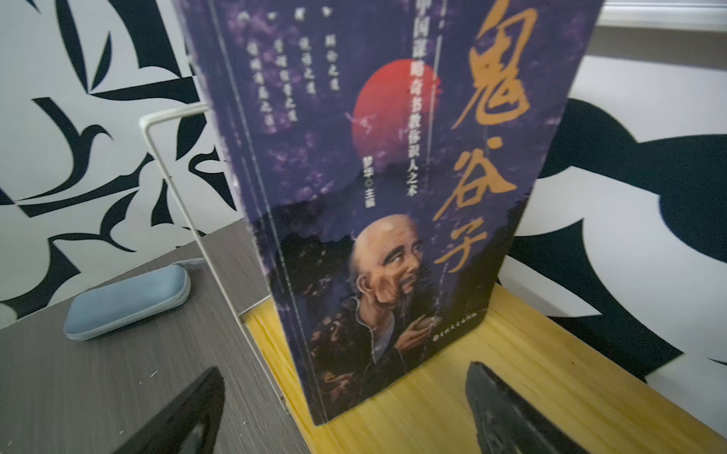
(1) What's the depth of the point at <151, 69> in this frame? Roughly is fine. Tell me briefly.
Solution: Depth: 45 cm.
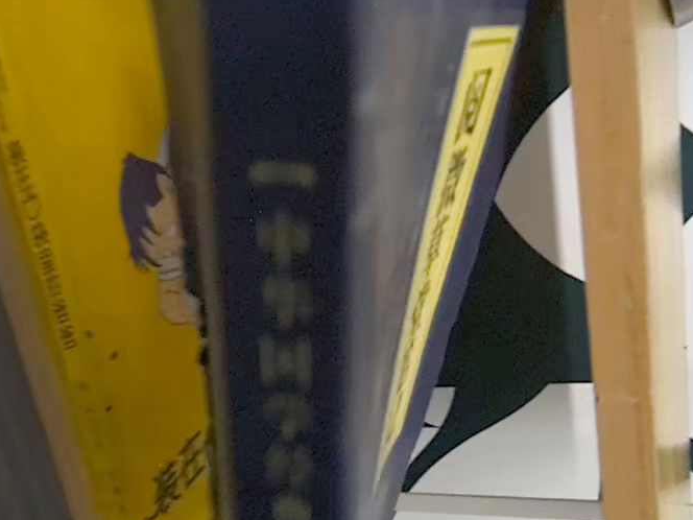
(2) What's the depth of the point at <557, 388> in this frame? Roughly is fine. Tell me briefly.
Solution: Depth: 45 cm.
